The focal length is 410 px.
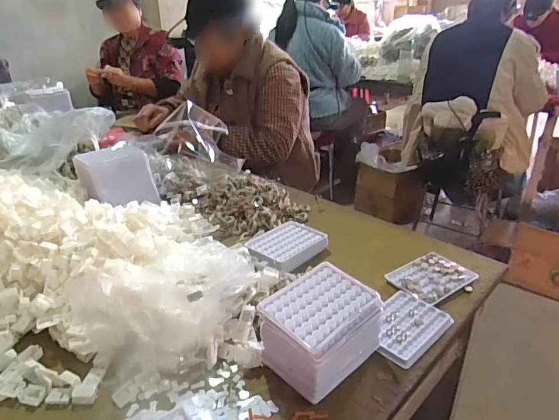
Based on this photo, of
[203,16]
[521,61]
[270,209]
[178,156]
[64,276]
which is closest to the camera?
[64,276]

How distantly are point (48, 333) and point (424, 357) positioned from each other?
0.518 m

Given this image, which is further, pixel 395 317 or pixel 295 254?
pixel 295 254

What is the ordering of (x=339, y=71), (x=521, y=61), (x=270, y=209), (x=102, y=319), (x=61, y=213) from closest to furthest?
(x=102, y=319), (x=61, y=213), (x=270, y=209), (x=521, y=61), (x=339, y=71)

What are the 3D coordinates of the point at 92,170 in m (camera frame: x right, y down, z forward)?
(-0.378, -0.080, 0.839)

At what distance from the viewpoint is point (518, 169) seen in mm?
1823

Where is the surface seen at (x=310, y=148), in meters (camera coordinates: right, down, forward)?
(0.114, -0.224, 1.526)

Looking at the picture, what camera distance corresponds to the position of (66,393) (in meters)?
0.493

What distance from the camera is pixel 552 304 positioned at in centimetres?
160.8

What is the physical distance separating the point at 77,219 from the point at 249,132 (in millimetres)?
707

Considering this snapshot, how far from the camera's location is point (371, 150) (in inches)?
94.16

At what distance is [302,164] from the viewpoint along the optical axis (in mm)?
1491

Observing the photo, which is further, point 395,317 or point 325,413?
point 395,317

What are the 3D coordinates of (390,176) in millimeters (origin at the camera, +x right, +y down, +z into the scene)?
(608, -181, 2272)

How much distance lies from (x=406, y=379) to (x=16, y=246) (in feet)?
1.955

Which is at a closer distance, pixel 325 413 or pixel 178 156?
pixel 325 413

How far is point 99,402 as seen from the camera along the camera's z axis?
48.7 centimetres

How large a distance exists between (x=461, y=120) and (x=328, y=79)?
2.840 feet

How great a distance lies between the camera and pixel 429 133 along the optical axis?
187.2 cm

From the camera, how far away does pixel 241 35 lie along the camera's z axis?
52.33 inches

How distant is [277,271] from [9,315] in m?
0.394

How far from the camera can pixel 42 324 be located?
55.3cm

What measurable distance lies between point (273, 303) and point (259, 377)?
9.6cm
